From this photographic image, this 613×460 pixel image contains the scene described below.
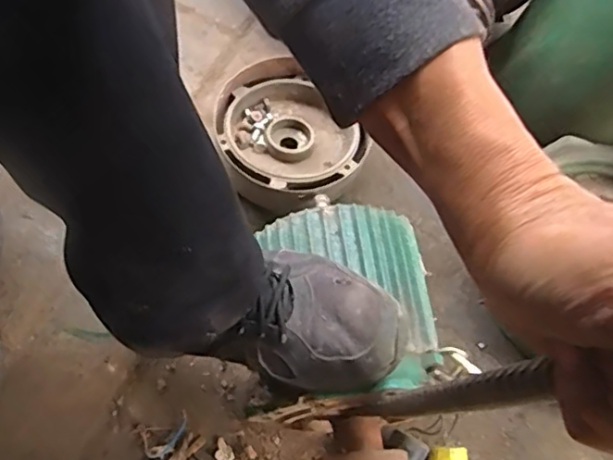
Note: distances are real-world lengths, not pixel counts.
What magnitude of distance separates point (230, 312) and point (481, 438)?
1.340ft

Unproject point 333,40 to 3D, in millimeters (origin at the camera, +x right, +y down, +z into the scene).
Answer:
(10, -75, 247)

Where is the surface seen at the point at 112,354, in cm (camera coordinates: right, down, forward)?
(-21.4, 13.7, 64.2)

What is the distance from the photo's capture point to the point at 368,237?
553mm

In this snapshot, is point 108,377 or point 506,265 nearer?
point 506,265

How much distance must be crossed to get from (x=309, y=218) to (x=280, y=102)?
9.66 inches

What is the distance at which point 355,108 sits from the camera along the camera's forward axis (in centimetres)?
25.5

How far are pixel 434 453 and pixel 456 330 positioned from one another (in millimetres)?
148

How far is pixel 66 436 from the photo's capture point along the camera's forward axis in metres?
0.60

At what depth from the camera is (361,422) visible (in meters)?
0.53

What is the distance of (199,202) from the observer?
0.29 meters

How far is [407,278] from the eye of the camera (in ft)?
1.80

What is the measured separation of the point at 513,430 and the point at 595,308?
545 mm

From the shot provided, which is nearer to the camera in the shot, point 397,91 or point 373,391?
point 397,91

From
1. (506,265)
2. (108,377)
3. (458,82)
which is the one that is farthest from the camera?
(108,377)

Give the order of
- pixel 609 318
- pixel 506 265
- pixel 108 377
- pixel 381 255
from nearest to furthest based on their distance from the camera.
1. pixel 609 318
2. pixel 506 265
3. pixel 381 255
4. pixel 108 377

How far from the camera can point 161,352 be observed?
51.6cm

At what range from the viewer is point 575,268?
0.18 metres

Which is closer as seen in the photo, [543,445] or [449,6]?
[449,6]

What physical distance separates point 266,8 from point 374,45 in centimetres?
5.4

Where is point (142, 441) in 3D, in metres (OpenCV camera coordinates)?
(-0.173, 0.223, 0.612)

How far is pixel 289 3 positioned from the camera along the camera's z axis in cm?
25.2

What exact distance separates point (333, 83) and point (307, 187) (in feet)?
1.29
